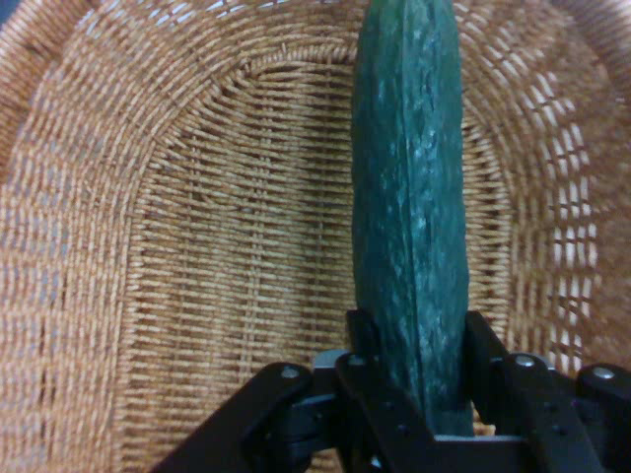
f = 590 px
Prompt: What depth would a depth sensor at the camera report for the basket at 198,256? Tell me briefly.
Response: Depth: 27.3 centimetres.

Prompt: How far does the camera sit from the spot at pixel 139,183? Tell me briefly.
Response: Maybe 27.2 centimetres.

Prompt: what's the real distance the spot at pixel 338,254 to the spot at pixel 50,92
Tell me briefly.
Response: Roughly 13.6 centimetres.

